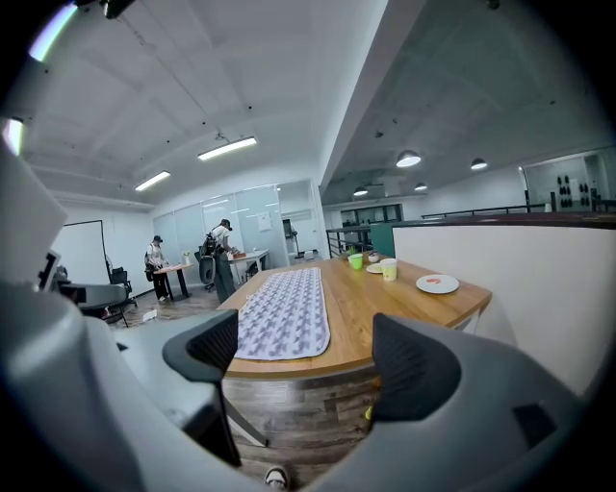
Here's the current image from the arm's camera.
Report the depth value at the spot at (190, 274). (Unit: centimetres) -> About 366.7 centimetres
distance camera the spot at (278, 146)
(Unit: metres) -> About 3.583 metres
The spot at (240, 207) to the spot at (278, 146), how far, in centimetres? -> About 203.2 centimetres
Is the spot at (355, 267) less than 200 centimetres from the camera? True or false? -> True
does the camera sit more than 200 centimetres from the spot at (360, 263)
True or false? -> False
